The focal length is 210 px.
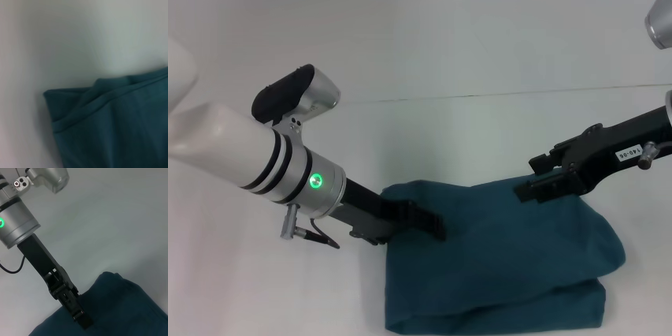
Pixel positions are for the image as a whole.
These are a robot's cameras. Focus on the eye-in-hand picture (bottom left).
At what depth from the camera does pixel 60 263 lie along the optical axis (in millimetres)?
472

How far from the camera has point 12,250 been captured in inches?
21.13

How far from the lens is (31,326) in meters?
0.386

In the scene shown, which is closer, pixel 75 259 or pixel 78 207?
pixel 75 259

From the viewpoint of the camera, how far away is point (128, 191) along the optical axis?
1.987 ft

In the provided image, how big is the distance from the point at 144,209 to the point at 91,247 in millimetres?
174

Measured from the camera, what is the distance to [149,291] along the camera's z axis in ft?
1.262

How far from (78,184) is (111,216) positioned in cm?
21.2

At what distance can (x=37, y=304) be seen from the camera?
41.3cm

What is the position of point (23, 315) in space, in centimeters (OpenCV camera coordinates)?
(-11.4, 12.1, 40.3)

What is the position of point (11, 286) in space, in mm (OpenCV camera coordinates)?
(-157, 74, 458)

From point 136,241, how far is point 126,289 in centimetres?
13.4

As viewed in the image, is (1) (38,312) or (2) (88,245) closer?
(1) (38,312)

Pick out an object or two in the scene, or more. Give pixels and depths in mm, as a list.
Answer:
- shirt [131, 308]: 357 mm

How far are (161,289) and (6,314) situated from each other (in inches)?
11.57

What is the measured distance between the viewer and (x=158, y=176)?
0.622 m

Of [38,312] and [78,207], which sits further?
[78,207]

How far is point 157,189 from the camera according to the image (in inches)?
22.87
